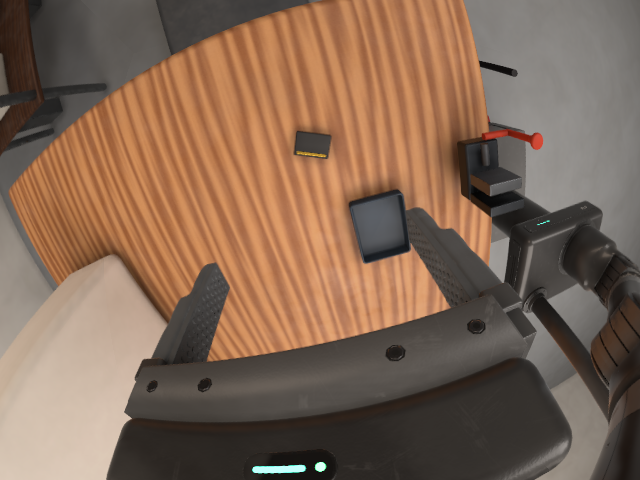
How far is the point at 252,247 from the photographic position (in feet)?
1.443

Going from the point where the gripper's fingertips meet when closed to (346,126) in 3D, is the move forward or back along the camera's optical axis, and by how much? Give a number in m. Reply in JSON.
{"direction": "forward", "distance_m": 0.201}

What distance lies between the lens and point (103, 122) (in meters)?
0.318

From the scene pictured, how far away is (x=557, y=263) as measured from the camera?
54.0 cm

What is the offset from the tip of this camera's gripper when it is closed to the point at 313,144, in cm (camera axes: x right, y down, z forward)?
(-0.4, -13.5, 20.2)

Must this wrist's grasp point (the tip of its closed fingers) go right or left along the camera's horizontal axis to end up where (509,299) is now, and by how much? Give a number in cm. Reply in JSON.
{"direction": "right", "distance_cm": 6.4}

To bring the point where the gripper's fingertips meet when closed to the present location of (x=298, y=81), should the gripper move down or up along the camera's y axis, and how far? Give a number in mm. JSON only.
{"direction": "up", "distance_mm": 216}

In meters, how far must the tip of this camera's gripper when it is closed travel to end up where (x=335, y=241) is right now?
0.289

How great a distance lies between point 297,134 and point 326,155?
0.049 m

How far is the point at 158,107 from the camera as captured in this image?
32.1 cm

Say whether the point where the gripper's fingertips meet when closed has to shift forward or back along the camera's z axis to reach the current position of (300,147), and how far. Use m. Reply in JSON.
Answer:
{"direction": "forward", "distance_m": 0.203}

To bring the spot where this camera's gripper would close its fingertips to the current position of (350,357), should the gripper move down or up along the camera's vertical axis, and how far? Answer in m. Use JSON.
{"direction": "down", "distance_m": 0.021}

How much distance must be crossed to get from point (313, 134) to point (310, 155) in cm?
2.9

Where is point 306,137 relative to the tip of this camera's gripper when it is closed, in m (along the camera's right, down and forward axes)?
(-0.013, -0.143, 0.197)

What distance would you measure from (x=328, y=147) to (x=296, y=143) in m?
0.044

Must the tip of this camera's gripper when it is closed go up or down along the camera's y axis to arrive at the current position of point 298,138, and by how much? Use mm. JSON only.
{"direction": "up", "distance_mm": 142}

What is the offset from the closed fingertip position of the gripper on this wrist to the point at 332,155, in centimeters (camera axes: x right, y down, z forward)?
(2.2, -12.5, 22.0)

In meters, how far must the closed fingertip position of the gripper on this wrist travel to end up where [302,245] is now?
0.289

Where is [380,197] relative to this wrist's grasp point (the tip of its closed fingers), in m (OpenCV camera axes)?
(0.092, -0.068, 0.233)

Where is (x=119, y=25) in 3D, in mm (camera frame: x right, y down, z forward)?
(-970, -1038, 789)
